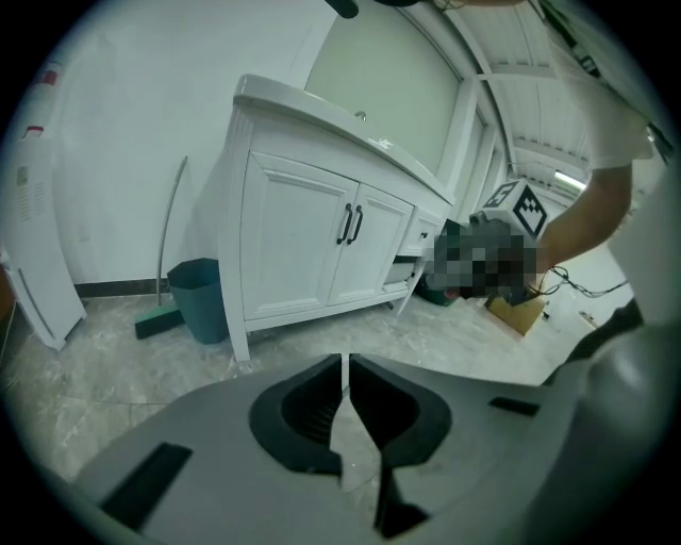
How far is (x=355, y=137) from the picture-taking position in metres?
0.320

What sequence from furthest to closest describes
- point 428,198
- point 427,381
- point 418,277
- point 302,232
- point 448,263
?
1. point 418,277
2. point 428,198
3. point 302,232
4. point 448,263
5. point 427,381

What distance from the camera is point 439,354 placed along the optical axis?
77.9cm

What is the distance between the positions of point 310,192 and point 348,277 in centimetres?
33.3

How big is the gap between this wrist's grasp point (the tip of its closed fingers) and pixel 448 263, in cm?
15.8

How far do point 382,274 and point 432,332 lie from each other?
2.028ft

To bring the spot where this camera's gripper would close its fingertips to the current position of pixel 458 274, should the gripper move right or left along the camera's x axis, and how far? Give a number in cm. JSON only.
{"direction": "right", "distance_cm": 13.0}

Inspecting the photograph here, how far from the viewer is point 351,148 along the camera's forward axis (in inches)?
13.84

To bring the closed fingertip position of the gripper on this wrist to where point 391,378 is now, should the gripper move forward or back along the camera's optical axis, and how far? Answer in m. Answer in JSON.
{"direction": "back", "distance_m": 0.041}

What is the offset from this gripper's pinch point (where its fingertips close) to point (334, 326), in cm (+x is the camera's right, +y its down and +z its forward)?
(-5.7, 22.2, 70.2)

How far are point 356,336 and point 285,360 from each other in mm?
366

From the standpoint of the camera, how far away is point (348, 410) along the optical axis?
1.484ft

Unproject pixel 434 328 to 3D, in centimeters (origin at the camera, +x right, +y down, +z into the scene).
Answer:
(63.2, 38.2, 100.2)

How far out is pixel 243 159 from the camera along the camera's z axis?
0.247m

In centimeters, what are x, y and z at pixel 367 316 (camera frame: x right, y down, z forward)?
(14.4, 26.3, 95.4)

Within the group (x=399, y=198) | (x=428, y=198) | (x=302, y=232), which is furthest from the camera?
(x=428, y=198)

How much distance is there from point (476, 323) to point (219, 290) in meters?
1.827

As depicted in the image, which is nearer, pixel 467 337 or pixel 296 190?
pixel 296 190

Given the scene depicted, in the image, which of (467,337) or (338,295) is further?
(467,337)

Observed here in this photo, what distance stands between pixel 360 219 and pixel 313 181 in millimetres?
176

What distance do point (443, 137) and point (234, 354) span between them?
240.9 centimetres

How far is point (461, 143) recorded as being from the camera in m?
1.231

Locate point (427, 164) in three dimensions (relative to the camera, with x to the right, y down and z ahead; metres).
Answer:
(0.831, -1.093, 1.318)

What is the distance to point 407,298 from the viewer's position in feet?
3.289

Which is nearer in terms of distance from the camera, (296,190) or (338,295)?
(296,190)

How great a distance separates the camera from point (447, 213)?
0.765 meters

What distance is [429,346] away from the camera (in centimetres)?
82.8
